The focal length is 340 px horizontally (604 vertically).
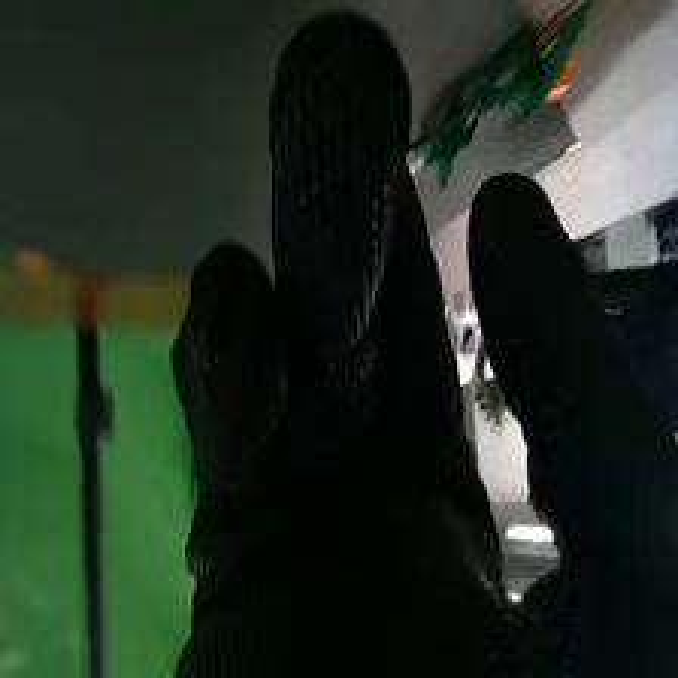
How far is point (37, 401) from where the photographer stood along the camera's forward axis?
93.2 centimetres

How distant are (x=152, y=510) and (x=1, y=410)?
44.8cm

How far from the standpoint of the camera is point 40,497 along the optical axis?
36.13 inches

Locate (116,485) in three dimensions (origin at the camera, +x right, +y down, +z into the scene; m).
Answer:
(-0.731, 0.272, 1.099)

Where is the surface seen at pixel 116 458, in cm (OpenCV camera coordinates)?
(-73.7, 22.4, 110.7)

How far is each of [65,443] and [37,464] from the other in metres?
0.067

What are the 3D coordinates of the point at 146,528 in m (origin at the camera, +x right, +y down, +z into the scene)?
(-0.670, 0.370, 1.164)

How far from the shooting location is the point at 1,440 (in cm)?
86.2

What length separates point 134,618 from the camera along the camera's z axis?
1.101m

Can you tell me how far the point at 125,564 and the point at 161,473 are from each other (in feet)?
0.641

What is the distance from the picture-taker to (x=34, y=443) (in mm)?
917

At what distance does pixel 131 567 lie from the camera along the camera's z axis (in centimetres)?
110.9

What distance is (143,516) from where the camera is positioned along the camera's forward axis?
1158mm

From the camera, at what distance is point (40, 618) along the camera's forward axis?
89.7 centimetres

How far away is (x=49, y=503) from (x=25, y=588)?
0.121 metres

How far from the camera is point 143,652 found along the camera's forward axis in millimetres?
1111
